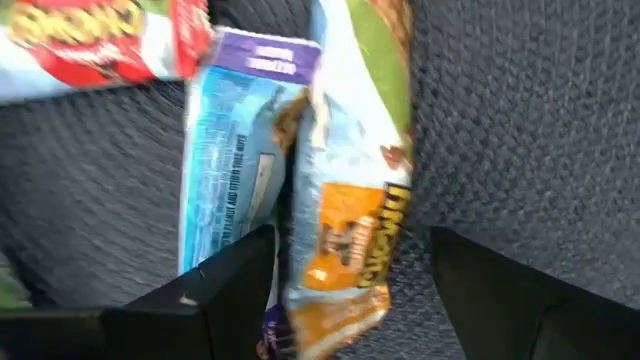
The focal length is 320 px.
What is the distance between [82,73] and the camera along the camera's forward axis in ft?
0.314

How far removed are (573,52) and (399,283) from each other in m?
0.093

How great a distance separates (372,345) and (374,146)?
7.6 centimetres

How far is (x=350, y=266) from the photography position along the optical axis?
0.304ft

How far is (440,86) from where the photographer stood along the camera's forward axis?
105 millimetres

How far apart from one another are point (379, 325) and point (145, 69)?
114mm

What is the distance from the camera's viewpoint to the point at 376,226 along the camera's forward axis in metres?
0.090

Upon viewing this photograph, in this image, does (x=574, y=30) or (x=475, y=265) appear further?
(x=574, y=30)

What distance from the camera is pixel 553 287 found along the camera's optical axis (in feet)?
0.212

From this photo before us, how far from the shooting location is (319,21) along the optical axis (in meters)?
0.088

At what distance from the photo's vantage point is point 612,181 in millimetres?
105

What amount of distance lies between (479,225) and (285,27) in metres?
0.092

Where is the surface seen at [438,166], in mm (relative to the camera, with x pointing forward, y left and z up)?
(108, -39, 5)

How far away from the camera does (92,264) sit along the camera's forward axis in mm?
119

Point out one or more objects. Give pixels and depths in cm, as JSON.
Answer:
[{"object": "brown-and-orange bar", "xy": [350, 200], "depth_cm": 8.7}, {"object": "light blue bar", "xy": [235, 170], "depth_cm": 8.9}]

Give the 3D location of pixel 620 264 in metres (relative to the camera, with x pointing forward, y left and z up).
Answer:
(0.109, -0.101, -0.028)

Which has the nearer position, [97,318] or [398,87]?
[97,318]

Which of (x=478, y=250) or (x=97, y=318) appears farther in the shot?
(x=478, y=250)
